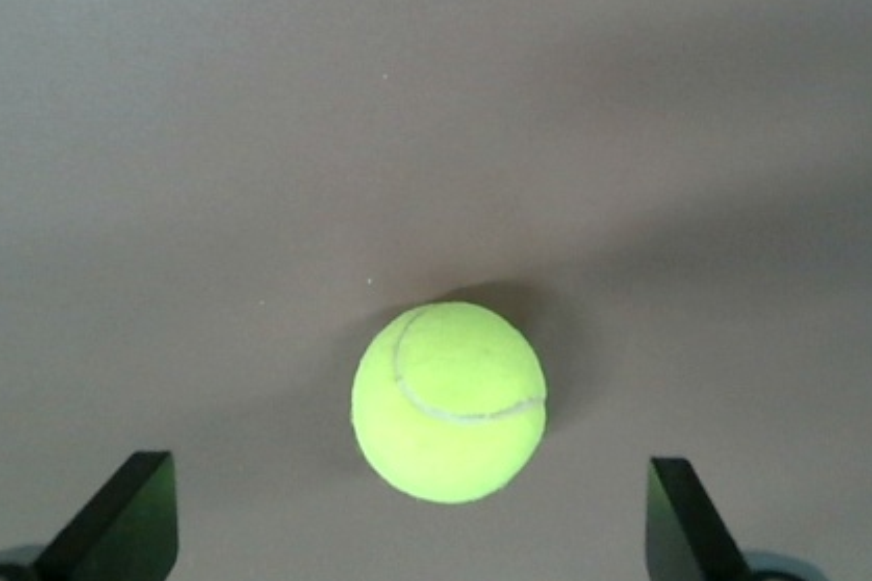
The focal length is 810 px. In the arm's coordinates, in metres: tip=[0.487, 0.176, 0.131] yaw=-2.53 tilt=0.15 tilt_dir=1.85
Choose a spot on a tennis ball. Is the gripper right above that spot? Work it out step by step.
Tennis ball: pixel (450, 382)
Where the gripper would land: (455, 255)
Error right in the picture ≈ 0.002 m
Error up in the picture ≈ -0.018 m
Picture right, in the arm's axes = (cos(yaw), sin(yaw)) = (cos(-2.53), sin(-2.53)) = (-0.819, -0.574)
Picture up, in the arm's axes = (-sin(yaw), cos(yaw)) = (0.574, -0.819)
Move = error right × picture right + error up × picture up = 0.002 × (-0.819, -0.574) + (-0.018) × (0.574, -0.819) = (-0.012, 0.014) m
Target = tip + move = (0.487, 0.176) + (-0.012, 0.014) = (0.475, 0.190) m
Length of the move = √((-0.012)² + 0.014²) = 0.018 m
Lined up (within 0.02 m)? 0.018 < 0.02, so yes
